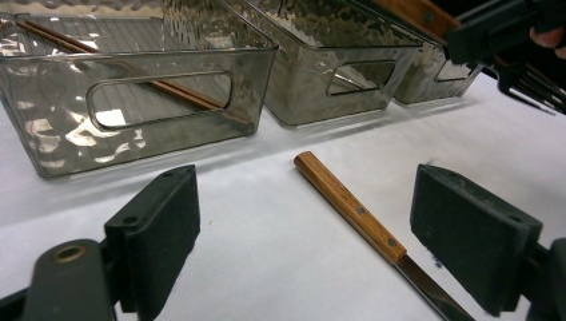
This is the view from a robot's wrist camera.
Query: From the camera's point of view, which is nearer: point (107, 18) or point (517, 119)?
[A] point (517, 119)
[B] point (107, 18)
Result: B
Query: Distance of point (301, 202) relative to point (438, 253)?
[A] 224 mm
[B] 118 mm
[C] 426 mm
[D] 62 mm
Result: B
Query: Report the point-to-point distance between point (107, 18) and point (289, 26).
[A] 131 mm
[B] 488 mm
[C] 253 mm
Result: C
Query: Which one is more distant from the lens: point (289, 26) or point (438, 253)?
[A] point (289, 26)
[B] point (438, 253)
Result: A
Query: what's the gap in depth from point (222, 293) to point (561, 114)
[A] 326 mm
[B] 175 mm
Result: A
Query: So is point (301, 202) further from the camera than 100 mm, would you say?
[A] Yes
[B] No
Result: A
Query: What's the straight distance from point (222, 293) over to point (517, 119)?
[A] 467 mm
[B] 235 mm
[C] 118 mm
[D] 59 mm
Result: A
